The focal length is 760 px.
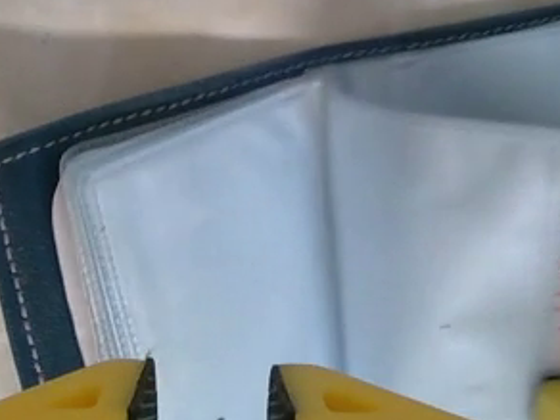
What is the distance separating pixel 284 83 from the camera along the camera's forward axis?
158mm

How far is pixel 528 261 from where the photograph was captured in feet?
0.500

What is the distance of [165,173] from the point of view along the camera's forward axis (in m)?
0.143

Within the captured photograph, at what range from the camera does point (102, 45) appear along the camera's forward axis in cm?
15.3

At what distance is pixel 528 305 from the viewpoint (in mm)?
156

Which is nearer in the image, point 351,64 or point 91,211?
point 91,211

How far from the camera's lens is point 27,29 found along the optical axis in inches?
5.80

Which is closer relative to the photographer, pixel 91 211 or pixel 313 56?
pixel 91 211

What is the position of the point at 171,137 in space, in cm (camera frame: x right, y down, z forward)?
(-2.1, -1.4, 14.2)

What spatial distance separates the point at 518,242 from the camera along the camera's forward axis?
0.151m

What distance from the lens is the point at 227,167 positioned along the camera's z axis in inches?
5.93

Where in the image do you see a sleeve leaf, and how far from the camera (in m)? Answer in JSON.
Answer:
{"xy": [183, 311], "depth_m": 0.152}

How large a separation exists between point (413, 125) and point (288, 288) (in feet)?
0.143

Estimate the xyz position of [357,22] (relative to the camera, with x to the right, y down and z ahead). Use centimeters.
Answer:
(1.8, -4.3, 17.0)

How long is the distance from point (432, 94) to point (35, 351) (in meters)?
0.102

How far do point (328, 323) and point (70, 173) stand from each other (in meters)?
0.070

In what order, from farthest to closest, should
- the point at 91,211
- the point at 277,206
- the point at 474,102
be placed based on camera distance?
the point at 474,102 > the point at 277,206 > the point at 91,211

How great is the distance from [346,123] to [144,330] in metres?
0.059
